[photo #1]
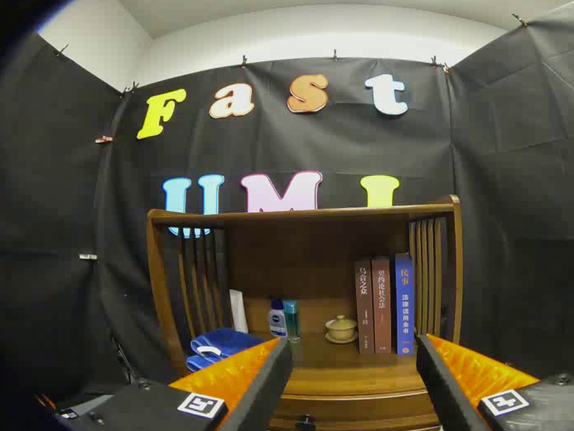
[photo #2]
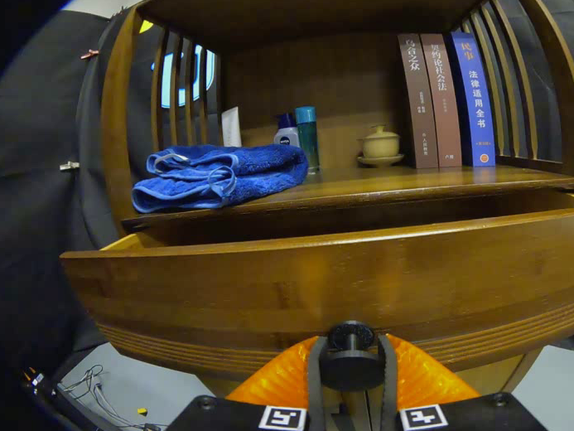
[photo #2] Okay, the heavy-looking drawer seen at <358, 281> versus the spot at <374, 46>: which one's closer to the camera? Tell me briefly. The heavy-looking drawer seen at <358, 281>, I think.
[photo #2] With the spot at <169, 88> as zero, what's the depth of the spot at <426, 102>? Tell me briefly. Roughly -7 centimetres.
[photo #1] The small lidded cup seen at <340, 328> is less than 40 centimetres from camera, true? no
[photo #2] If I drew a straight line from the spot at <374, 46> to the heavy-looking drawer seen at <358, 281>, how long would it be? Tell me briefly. Just about 58 centimetres.
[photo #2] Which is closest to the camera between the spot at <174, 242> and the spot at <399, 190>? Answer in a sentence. The spot at <399, 190> is in front.
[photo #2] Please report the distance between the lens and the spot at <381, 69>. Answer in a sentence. The depth is 47 centimetres.
